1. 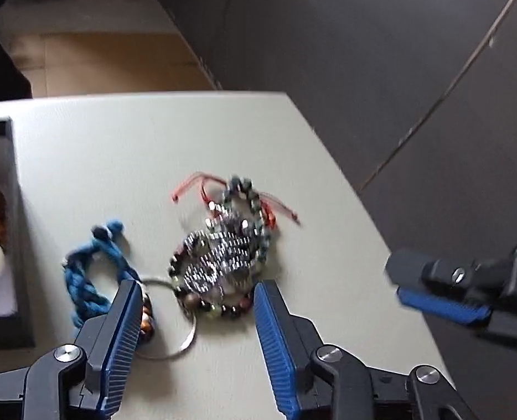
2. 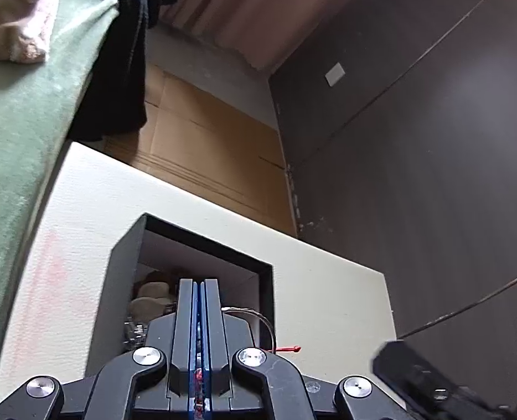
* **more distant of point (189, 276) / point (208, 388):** Point (189, 276).
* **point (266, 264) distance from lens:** 0.24 m.
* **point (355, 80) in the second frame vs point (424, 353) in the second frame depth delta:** 0.50 m.
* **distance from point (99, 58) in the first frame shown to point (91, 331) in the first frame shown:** 1.13 m.
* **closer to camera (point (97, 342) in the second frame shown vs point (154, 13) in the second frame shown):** Point (97, 342) in the second frame shown.
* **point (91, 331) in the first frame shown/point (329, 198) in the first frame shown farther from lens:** Point (329, 198) in the first frame shown.
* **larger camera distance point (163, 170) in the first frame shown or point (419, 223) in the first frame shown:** Point (419, 223) in the first frame shown.
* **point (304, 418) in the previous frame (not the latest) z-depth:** 0.07 m.
